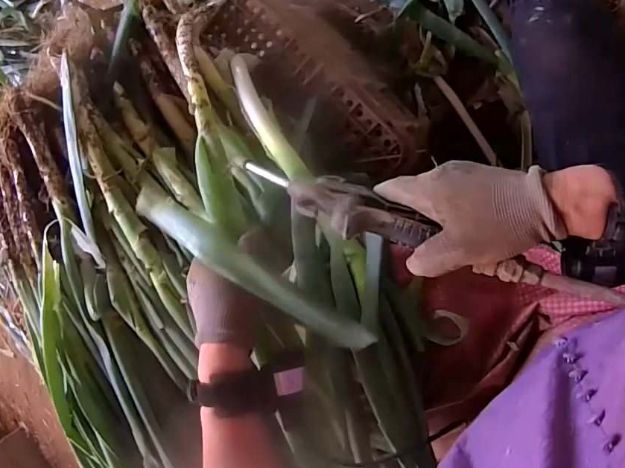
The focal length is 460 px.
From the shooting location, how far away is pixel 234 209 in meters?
0.48

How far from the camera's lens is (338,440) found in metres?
0.41

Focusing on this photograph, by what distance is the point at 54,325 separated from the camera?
59.3cm

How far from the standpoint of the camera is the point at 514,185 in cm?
28.5

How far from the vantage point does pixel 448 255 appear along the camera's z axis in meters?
0.31

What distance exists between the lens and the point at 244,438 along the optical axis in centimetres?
33.7

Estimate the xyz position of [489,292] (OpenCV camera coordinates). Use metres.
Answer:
(0.180, 0.059, 0.441)

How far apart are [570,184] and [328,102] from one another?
1.445 ft

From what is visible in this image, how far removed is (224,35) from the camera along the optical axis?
2.352 ft

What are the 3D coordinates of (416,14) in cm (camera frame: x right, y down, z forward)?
(19.4, -41.5, 77.8)

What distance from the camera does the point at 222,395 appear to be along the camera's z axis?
0.35 m

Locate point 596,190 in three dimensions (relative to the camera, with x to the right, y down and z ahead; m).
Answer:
(0.187, -0.030, 0.260)

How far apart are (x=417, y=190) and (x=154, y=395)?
46.5 cm

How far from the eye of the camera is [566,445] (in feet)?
0.69
